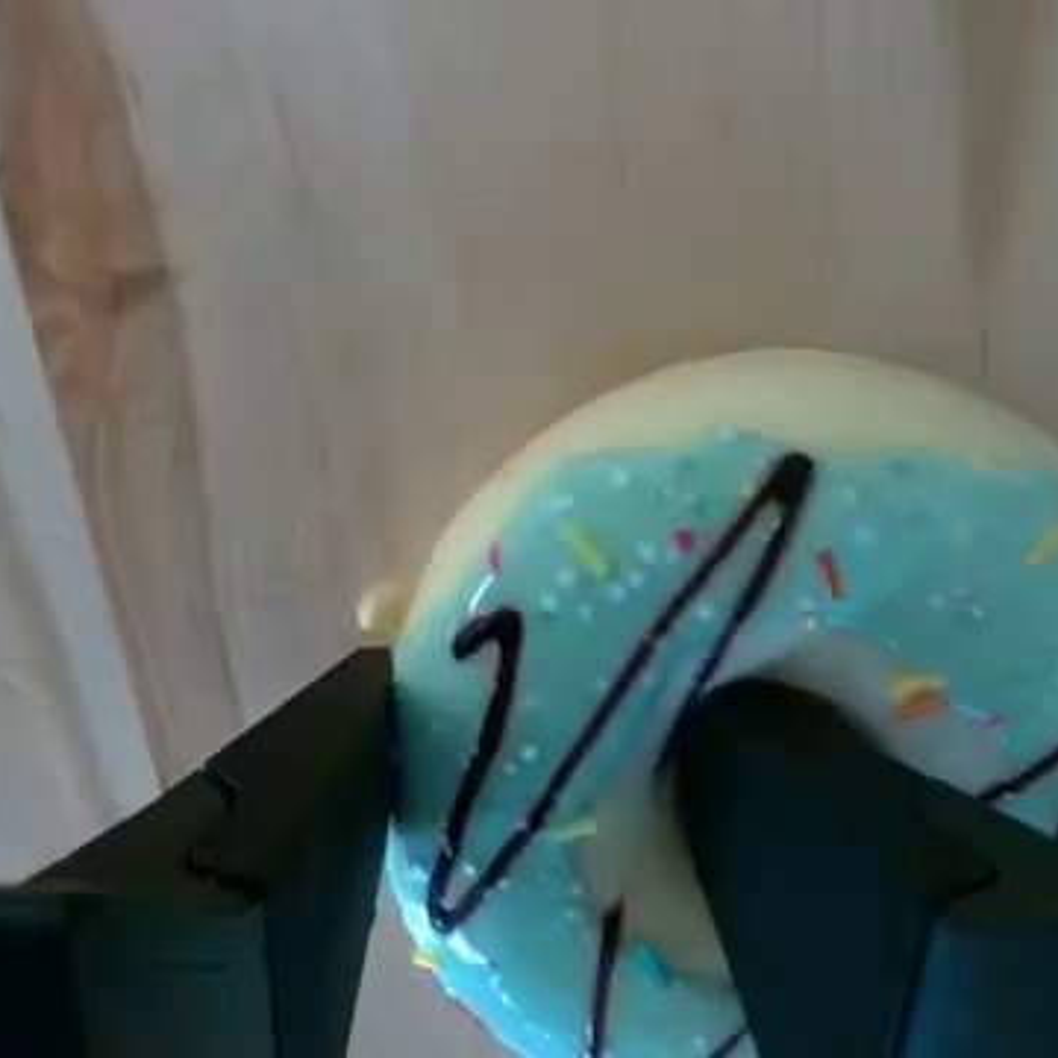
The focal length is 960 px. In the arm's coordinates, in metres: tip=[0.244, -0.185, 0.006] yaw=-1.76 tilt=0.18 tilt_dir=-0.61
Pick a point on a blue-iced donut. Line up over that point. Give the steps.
Blue-iced donut: pixel (841, 662)
Going straight down, the gripper lands at: (551, 704)
Gap right in the picture ≈ 0.024 m
Gap up in the picture ≈ 0.011 m
Picture right, in the arm's axes = (cos(yaw), sin(yaw)) = (cos(-1.76), sin(-1.76)) = (-0.188, -0.982)
Picture up, in the arm's axes = (-sin(yaw), cos(yaw)) = (0.982, -0.188)
Move = gap right * picture right + gap up * picture up = 0.024 * (-0.188, -0.982) + 0.011 * (0.982, -0.188) = (0.006, -0.026) m
Goal = tip + move = (0.244, -0.185) + (0.006, -0.026) = (0.250, -0.211) m
Length of the move = sqrt(0.006^2 + (-0.026)^2) = 0.027 m
Lined up to begin with (within 0.02 m)? 0.027 >= 0.02, so no
